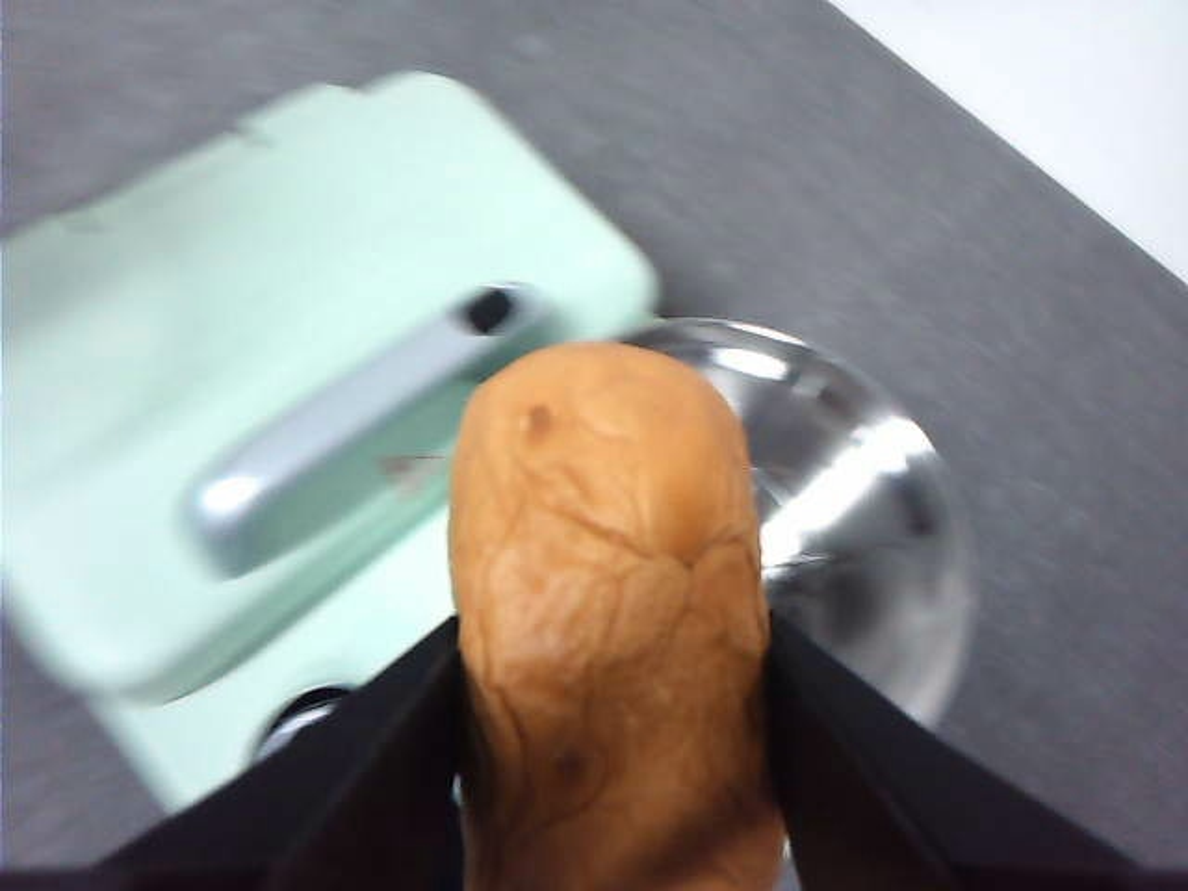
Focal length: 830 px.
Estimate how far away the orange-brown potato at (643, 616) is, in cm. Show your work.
Actual size ≈ 3.8 cm
Endpoints: (461, 626), (765, 611)
Apparent size = √((765 − 461)² + (626 − 611)²) = 304 px
Depth = focal length × actual size / apparent size = 830 × 3.8 / 304 = 10.4 cm
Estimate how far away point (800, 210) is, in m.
0.497
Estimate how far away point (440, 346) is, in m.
0.277
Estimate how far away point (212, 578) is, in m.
0.273
